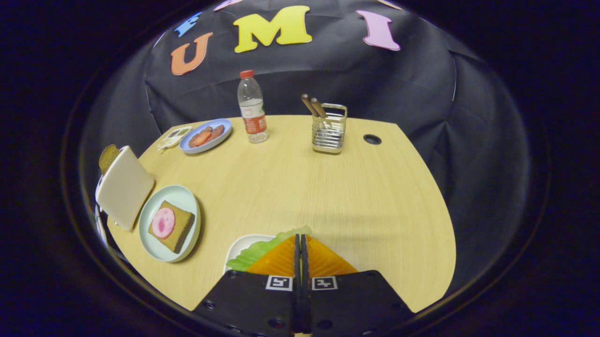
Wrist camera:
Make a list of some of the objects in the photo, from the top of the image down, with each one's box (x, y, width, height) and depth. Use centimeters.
- clear plastic bottle: [237, 70, 31, 73]; 29.8 cm
- metal wire basket: [312, 103, 35, 51]; 35.1 cm
- blue plate: [179, 118, 53, 36]; 39.4 cm
- white plate: [223, 234, 52, 40]; 19.5 cm

